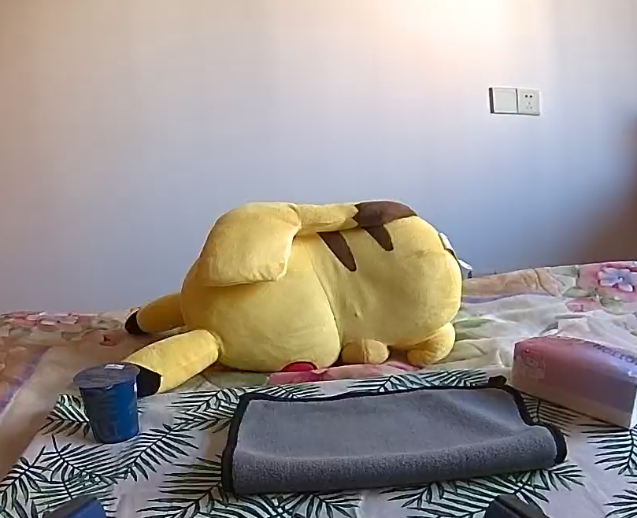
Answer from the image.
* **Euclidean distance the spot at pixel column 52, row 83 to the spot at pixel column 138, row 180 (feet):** 1.4
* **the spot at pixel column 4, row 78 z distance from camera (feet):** 5.2
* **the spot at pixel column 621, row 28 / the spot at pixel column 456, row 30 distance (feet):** 1.9
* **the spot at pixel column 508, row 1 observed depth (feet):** 5.4
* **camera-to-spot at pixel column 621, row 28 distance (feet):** 5.5
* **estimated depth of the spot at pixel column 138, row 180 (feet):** 5.5
